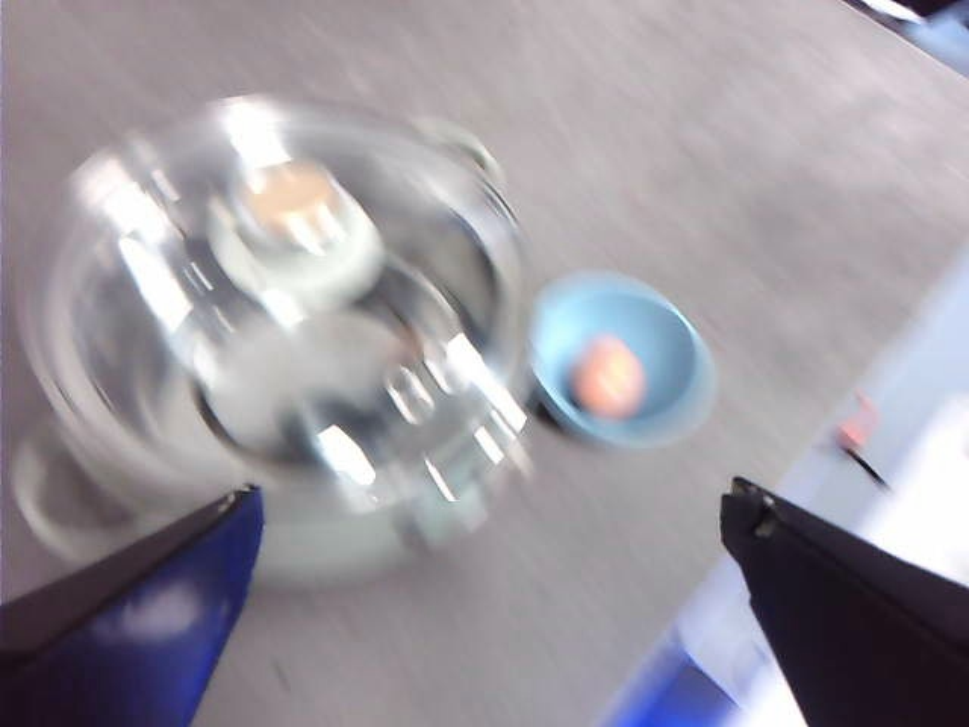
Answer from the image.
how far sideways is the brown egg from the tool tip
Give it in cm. right: 7.6
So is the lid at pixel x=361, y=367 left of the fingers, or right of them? left
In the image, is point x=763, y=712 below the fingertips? yes
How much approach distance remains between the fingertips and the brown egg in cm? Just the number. 31.7
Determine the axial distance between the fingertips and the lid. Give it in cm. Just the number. 29.1
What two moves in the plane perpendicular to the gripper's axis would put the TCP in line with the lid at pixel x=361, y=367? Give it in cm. left: 8.5, down: 8.2
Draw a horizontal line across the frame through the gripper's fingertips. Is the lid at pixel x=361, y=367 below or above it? above
